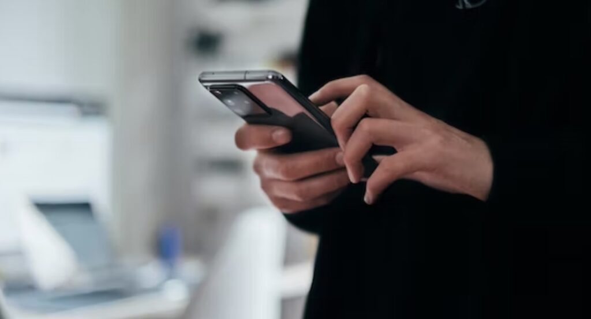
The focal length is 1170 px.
<question>Roughly how long would you say the smartphone at pixel (x=275, y=107) is?</question>
<answer>14.5 cm</answer>
<question>How far is the smartphone at pixel (x=275, y=107) from me, looking through this camera?</question>
<answer>87.1 cm</answer>
